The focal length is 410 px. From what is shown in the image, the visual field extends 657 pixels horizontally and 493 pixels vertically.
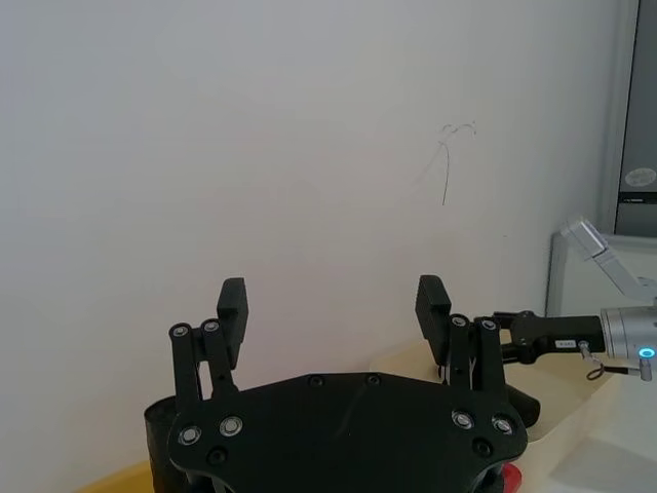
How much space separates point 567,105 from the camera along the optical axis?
959mm

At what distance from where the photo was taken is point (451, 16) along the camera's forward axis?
2.199 ft

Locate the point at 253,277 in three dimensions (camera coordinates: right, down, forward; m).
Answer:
(-0.092, 0.036, 0.498)

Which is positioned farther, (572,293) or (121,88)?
(572,293)

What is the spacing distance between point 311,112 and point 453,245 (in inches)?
15.61

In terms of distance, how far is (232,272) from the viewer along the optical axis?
48.0 cm

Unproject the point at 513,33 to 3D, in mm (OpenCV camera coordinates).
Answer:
(366, -422, 785)

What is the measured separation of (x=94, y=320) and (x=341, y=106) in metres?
0.397

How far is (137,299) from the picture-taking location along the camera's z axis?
40.4 centimetres

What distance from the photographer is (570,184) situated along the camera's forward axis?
1.030m

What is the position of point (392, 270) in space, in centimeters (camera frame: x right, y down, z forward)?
(10.8, 3.7, 66.9)

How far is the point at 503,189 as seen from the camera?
848 millimetres

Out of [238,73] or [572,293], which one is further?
[572,293]

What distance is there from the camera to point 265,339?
20.11 inches

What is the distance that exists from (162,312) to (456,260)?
557 mm

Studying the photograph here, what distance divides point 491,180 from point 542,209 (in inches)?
9.38

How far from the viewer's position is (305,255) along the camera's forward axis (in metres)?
0.540

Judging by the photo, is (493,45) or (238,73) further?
(493,45)

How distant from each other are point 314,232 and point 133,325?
0.827ft

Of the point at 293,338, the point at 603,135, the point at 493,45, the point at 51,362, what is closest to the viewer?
the point at 51,362

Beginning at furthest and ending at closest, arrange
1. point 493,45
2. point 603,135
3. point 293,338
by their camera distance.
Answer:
point 603,135, point 493,45, point 293,338

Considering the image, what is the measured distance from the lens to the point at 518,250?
0.922 meters

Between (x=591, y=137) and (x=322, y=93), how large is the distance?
88.9cm
